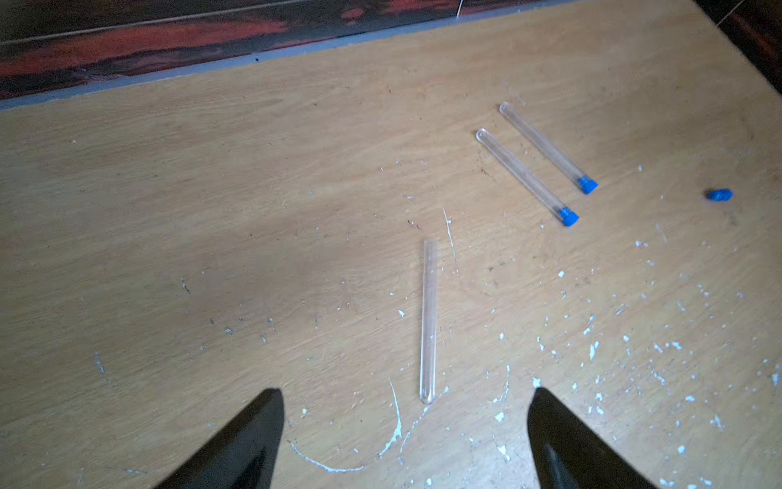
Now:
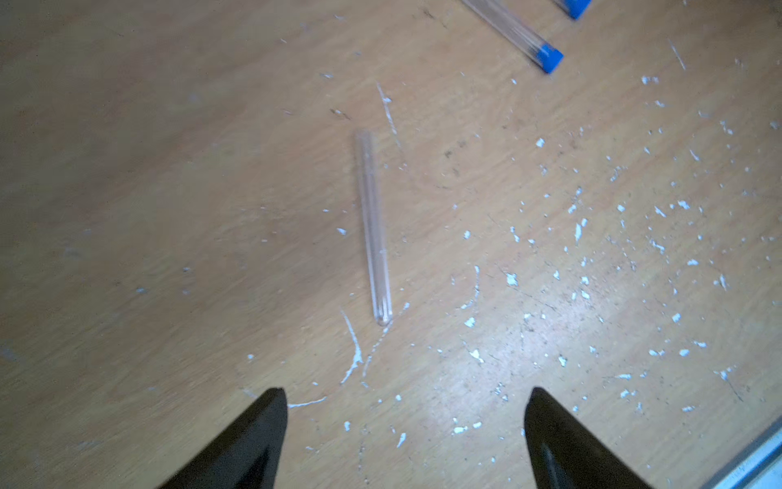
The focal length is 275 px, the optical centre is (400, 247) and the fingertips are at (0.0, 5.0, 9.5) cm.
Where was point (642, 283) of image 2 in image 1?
[648, 409]
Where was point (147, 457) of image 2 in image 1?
out of view
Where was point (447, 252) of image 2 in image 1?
[485, 348]
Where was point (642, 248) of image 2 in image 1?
[645, 376]
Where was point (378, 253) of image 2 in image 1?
[429, 338]
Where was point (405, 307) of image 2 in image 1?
[445, 391]
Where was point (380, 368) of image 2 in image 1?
[416, 447]
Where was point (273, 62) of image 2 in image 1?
[372, 180]
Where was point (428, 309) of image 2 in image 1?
[465, 397]
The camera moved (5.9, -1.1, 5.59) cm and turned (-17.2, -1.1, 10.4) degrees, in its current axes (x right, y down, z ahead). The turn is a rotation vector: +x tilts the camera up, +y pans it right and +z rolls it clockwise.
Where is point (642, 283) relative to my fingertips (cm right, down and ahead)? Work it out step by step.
Same point in image 1: (648, 409)
Lens distortion: small, but non-square pixels can throw off triangulation
Depth by eye ~ 24.5 cm
Right of the camera ~ 21.6 cm
Down from the camera ~ 3.0 cm
Offset = (right, down, depth) - fingertips = (21.6, 3.0, 24.5) - (0.0, 5.0, 9.5) = (21.6, -2.0, 15.0) cm
Is that point where the fingertips would close? no
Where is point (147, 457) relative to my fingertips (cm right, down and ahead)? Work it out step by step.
Same point in image 1: out of view, so can't triangulate
Depth by eye ~ 21.1 cm
Right of the camera ~ -19.6 cm
Down from the camera ~ 15.2 cm
Offset = (right, down, depth) - fingertips = (-19.6, 15.2, 21.1) - (0.0, 5.0, 9.5) = (-19.6, 10.2, 11.6) cm
Is that point where the fingertips would close? no
